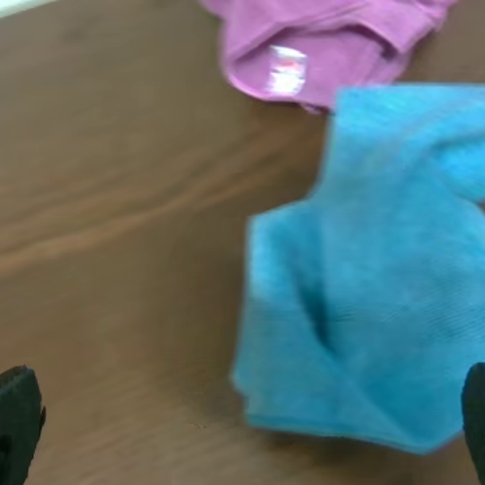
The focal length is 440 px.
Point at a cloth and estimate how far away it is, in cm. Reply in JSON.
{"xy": [394, 297], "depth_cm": 20.1}
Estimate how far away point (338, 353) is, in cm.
19.5
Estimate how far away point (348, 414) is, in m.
0.167
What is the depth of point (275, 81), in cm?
31.0
